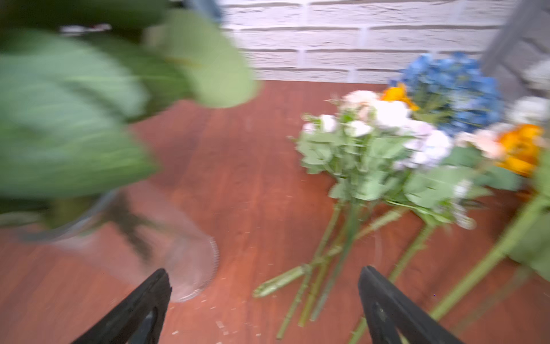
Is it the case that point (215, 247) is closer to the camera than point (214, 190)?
yes
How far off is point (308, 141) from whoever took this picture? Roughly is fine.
Relative to the camera, point (308, 141) sits at a depth of 29 cm.
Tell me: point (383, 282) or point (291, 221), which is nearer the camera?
Comparing point (383, 282) with point (291, 221), the nearer to the camera is point (383, 282).
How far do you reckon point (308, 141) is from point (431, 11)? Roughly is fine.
Measured point to point, point (308, 141) and point (431, 11) are 41 cm apart.
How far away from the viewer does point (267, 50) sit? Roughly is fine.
In this image, the depth of point (267, 50) is roughly 50 cm.
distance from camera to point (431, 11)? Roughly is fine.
Point (431, 11) has a depth from the camera of 40 cm.
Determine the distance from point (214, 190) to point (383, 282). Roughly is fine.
A straight line from point (214, 190) to point (383, 282) would be 30 cm long.
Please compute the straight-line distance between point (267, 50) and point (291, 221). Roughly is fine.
In the real scene, point (267, 50) and point (291, 221) are separated by 42 cm, point to point.
